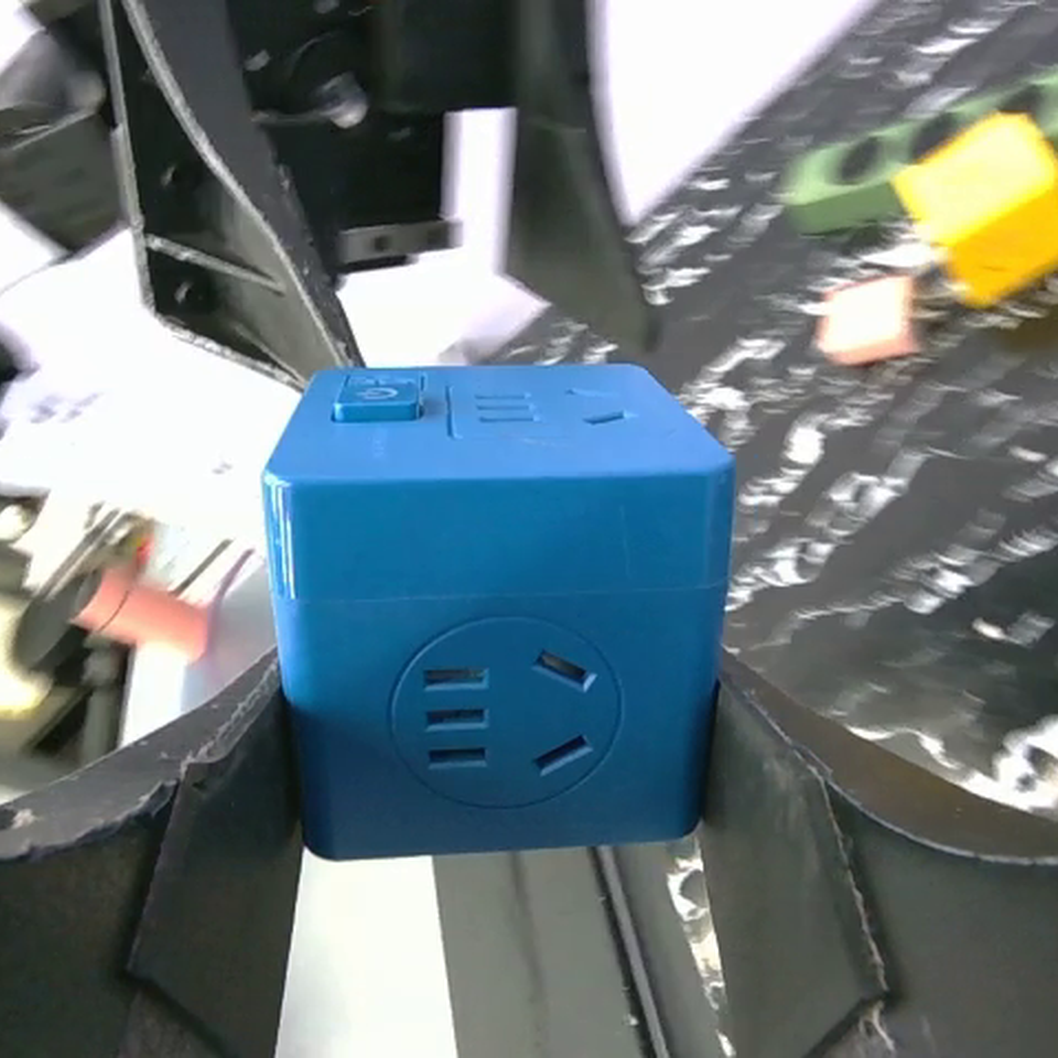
Work out how far the yellow cube plug @ [995, 199] is from the camera's viewpoint.
0.416 m
Looking at this photo, what's the depth of the blue socket cube @ [499, 541]?
0.103 m
How wide does the hand have to open to take the blue socket cube @ [499, 541]?
0.056 m
